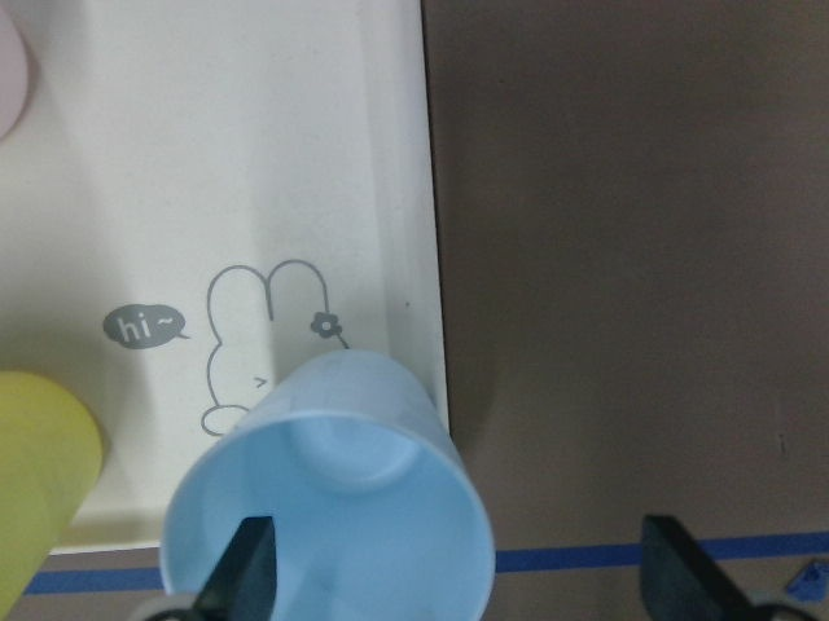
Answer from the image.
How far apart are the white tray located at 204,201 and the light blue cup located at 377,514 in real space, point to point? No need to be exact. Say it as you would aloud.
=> One hundred twenty-two millimetres.
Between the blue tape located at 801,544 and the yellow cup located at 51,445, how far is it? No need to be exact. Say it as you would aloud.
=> Two hundred seventy-eight millimetres.
